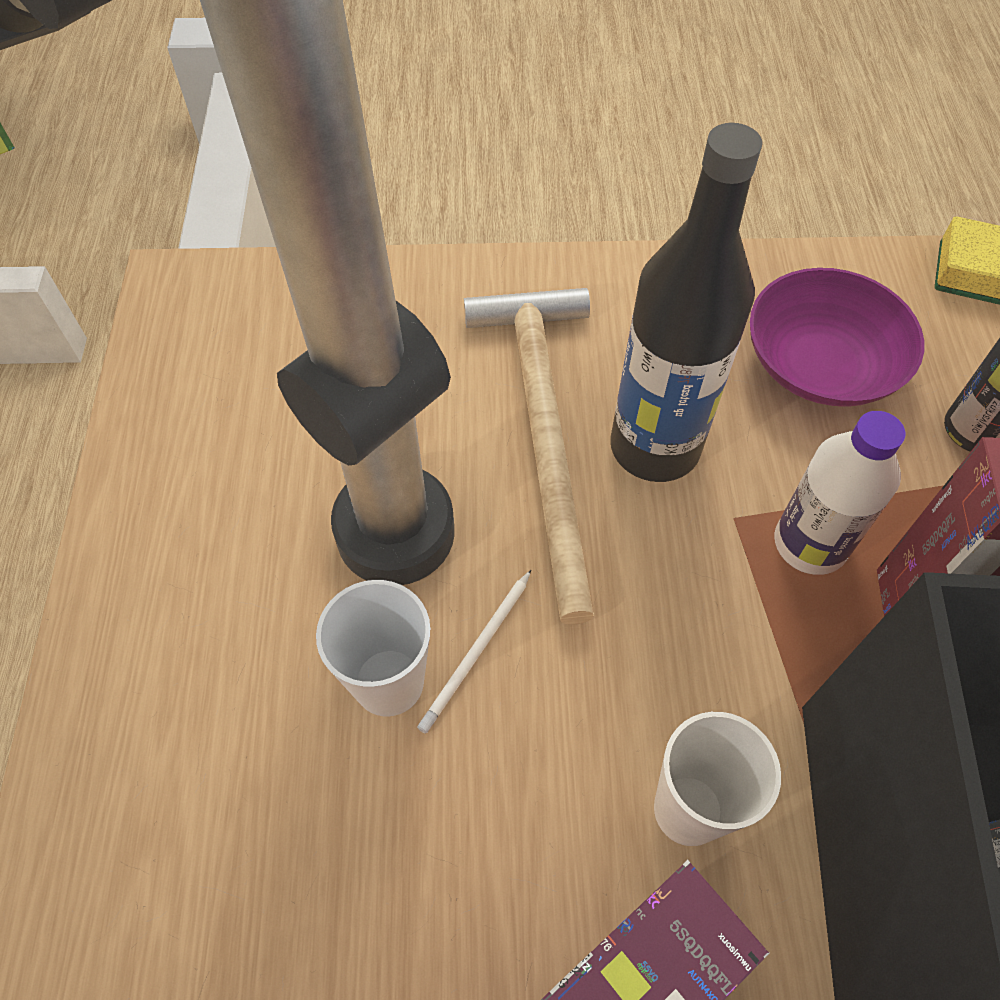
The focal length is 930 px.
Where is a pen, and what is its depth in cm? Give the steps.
Pixel: (473, 654)
Edge pixels: (421, 731), (530, 570)
Size in the image = √((530 - 421)² + (731 - 570)²) = 194 px
True size ≈ 14.5 cm
Depth = focal length · true size / size in the image = 930 · 14.5 / 194 = 69.5 cm
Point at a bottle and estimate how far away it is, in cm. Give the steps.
Pixel: (688, 319)
Edge pixels: (639, 284), (746, 319)
Size in the image = √((746 - 639)² + (319 - 284)²) = 113 px
True size ≈ 7.3 cm
Depth = focal length · true size / size in the image = 930 · 7.3 / 113 = 60.1 cm
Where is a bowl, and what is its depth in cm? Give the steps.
Pixel: (835, 336)
Edge pixels: (751, 337), (923, 337)
Size in the image = 923 - 751 = 172 px
True size ≈ 14.0 cm
Depth = focal length · true size / size in the image = 930 · 14.0 / 172 = 75.7 cm
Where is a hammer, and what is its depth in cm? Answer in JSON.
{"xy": [546, 428], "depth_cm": 75.2}
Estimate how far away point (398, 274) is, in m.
0.87
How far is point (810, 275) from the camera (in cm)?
82.0
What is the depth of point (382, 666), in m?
0.67
